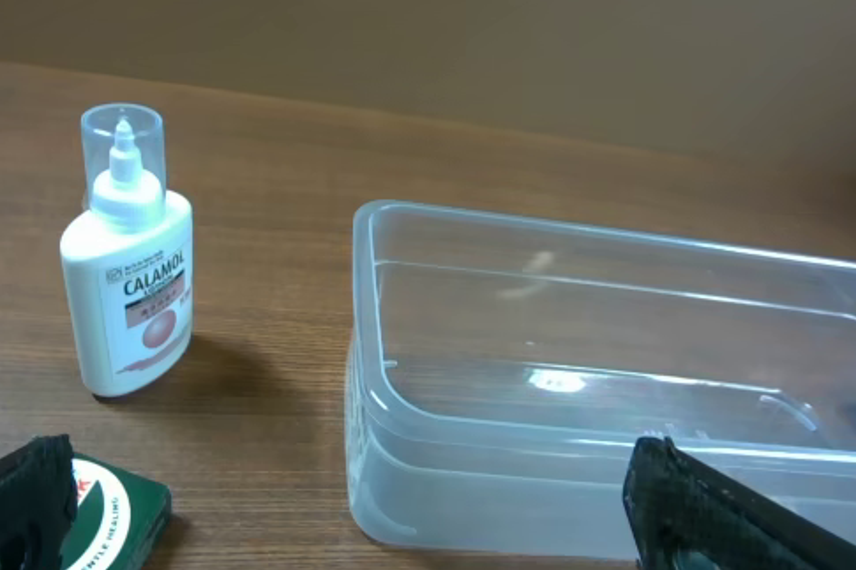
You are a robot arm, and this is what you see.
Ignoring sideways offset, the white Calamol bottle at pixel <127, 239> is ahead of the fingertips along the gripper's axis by 14.0 cm.
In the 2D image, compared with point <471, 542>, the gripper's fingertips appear higher.
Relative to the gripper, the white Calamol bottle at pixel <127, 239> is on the left.
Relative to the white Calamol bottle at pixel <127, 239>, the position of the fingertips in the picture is lower.
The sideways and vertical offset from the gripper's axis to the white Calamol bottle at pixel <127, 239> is 9.0 cm left and 2.0 cm down.
